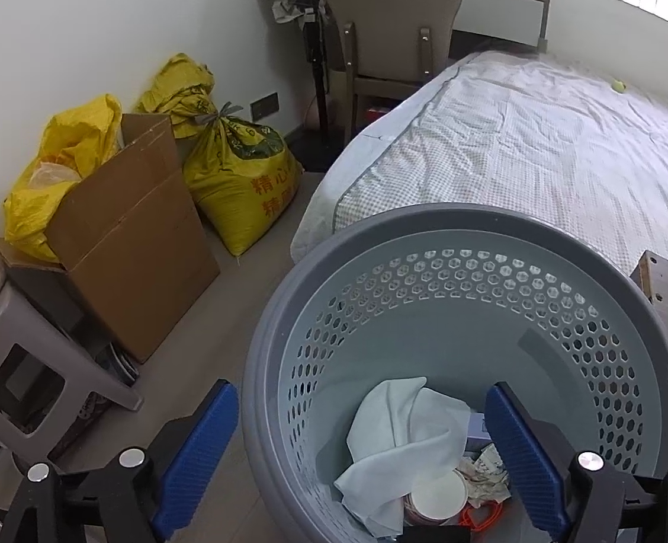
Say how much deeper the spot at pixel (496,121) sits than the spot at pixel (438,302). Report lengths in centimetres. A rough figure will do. Around 31 centimeters.
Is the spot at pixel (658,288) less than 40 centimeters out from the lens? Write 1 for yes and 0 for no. 1
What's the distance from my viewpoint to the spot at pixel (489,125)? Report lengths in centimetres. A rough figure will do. Around 60 centimeters.
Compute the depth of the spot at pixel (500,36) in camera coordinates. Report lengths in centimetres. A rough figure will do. Around 100 centimeters.
